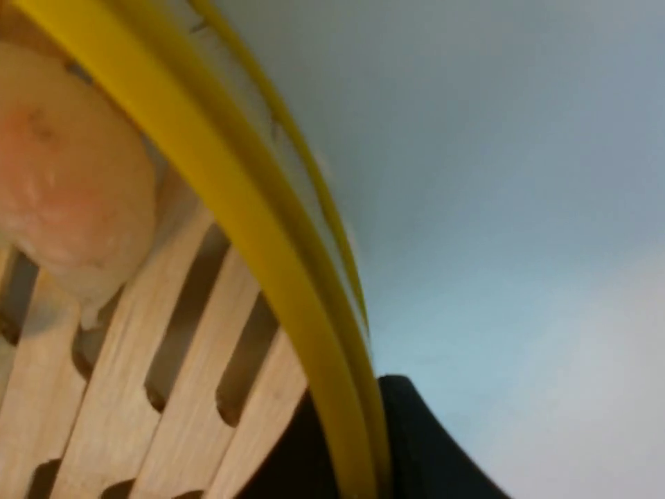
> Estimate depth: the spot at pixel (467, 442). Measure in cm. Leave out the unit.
16.3
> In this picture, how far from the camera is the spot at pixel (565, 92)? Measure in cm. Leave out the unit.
12.7
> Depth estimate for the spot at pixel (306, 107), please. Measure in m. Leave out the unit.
0.121
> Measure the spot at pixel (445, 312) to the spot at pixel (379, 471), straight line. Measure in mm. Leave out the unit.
72
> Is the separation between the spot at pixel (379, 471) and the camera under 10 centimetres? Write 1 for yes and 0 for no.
1
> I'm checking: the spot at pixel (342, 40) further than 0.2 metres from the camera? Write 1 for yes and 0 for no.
0
